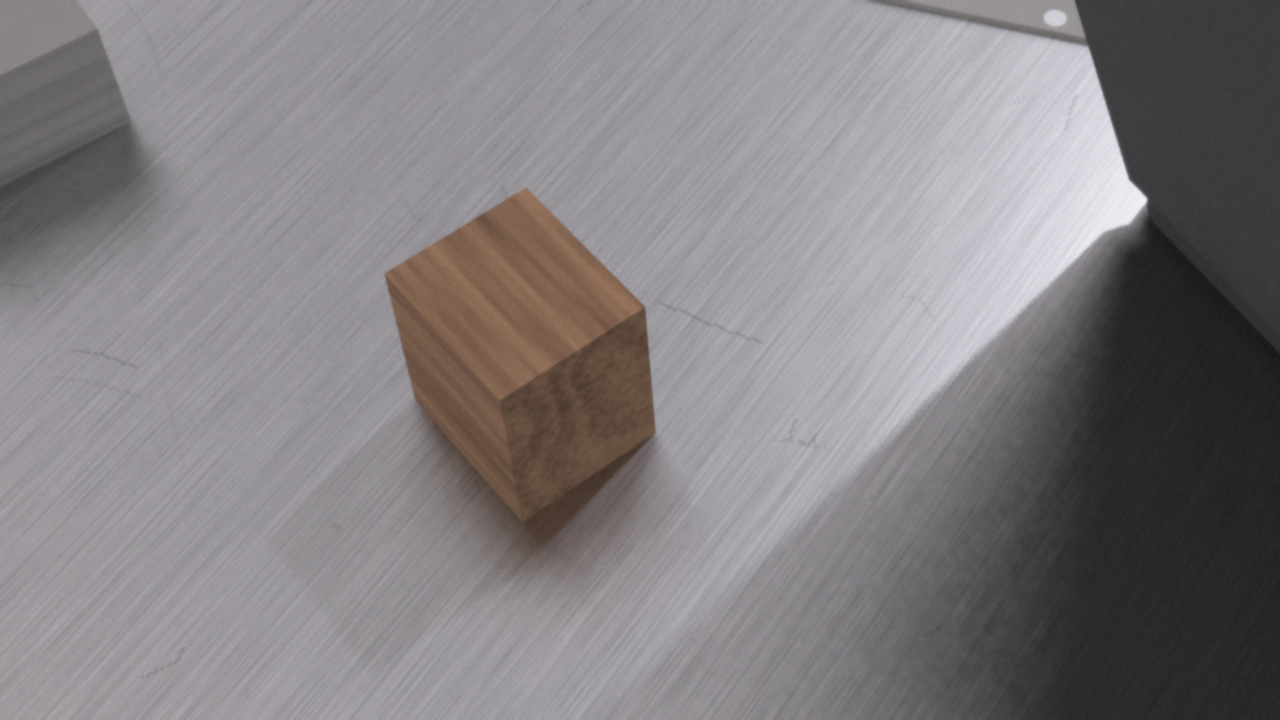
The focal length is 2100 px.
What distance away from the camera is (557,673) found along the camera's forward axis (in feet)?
1.263

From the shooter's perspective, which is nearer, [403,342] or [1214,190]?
[1214,190]

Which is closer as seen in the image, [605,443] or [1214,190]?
[1214,190]

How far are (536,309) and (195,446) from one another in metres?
0.083

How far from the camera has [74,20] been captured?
45.0cm

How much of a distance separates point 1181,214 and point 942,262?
0.164ft

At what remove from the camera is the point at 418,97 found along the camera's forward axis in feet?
1.548

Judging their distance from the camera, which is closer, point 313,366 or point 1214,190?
point 1214,190

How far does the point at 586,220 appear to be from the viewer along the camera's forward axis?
44.8 cm

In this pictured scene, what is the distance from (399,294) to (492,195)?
7.0 centimetres

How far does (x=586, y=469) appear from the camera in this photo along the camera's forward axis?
407mm

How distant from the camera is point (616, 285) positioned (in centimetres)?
38.5

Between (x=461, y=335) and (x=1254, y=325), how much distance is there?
159mm

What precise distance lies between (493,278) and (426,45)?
112mm

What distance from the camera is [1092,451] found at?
1.335ft

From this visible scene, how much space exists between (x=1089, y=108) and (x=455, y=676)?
0.189 metres

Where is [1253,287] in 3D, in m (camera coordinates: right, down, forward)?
(0.118, -0.014, 0.403)

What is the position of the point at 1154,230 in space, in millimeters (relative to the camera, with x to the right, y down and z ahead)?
(107, -27, 438)

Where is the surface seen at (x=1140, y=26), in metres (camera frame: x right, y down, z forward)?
(0.084, -0.056, 0.351)

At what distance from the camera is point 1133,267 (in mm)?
433

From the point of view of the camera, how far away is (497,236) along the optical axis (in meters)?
0.393
